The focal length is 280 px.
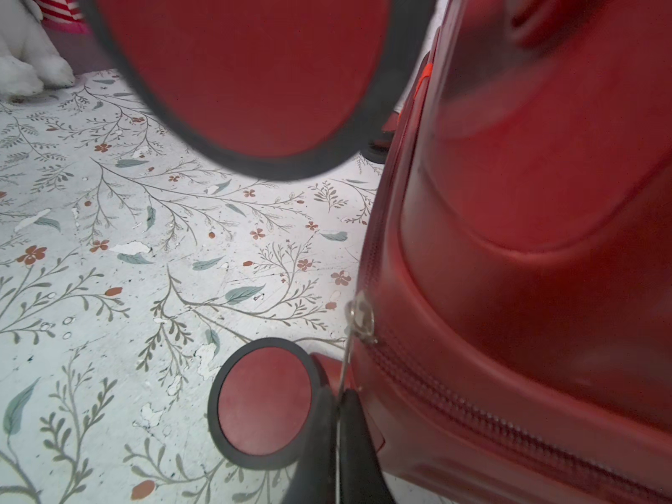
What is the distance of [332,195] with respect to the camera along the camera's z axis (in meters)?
0.330

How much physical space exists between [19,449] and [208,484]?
10.4cm

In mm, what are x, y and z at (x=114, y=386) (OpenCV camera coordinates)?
(-140, 79, 179)

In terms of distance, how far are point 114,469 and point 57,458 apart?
0.031 metres

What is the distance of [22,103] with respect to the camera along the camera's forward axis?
390 millimetres

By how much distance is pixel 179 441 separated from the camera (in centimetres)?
16.5

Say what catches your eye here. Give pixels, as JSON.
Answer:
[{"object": "slider", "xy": [360, 316]}]

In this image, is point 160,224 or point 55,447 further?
point 160,224

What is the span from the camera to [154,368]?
0.618 ft

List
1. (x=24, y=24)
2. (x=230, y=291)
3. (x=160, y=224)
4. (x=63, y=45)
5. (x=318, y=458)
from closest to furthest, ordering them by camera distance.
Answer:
(x=318, y=458), (x=230, y=291), (x=160, y=224), (x=24, y=24), (x=63, y=45)

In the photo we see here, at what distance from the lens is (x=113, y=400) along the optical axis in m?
0.175

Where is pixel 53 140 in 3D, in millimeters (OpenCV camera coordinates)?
(-343, -127, 341)

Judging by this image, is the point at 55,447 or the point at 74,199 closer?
the point at 55,447

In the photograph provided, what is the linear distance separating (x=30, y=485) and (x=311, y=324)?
0.166m

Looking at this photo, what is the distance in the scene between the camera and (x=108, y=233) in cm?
25.8

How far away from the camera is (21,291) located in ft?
0.700

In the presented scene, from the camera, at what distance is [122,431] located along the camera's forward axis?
0.541 ft

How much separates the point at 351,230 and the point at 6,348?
0.269 meters
